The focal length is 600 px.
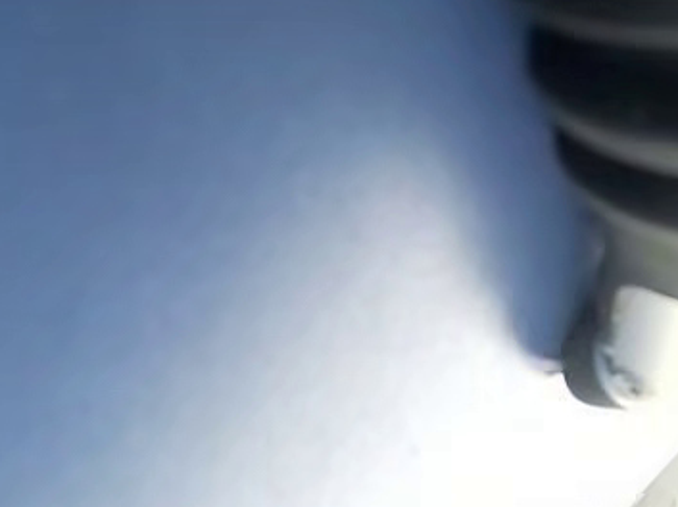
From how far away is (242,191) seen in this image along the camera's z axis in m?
0.091

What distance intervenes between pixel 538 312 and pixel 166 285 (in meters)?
0.071

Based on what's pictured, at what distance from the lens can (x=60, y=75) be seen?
0.068 m

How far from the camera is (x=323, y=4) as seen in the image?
0.081 meters

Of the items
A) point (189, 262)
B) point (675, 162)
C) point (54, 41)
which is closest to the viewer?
point (54, 41)

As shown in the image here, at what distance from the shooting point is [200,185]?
0.327 feet

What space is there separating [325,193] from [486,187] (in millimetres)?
29

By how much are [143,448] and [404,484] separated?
54 millimetres

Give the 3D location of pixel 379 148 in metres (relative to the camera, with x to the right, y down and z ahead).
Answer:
(0.006, -0.015, 0.092)

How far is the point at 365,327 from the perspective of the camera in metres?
0.099

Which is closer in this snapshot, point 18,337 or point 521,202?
point 18,337

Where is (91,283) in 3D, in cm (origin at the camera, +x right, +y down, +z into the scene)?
(-4.0, 0.5, 9.5)

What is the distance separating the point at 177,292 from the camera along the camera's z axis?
91 mm

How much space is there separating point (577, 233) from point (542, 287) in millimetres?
11

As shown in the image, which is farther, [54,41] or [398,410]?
[398,410]

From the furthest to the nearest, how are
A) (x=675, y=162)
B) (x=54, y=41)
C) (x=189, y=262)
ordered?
1. (x=675, y=162)
2. (x=189, y=262)
3. (x=54, y=41)

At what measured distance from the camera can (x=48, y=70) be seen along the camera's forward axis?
67 mm

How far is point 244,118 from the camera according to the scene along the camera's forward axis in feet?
0.304

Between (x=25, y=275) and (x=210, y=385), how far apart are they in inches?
1.22

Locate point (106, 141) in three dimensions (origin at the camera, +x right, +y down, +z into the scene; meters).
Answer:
(-0.033, -0.016, 0.085)

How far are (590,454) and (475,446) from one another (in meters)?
0.040

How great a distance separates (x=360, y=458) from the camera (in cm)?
10.7

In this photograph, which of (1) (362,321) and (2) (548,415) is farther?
(2) (548,415)
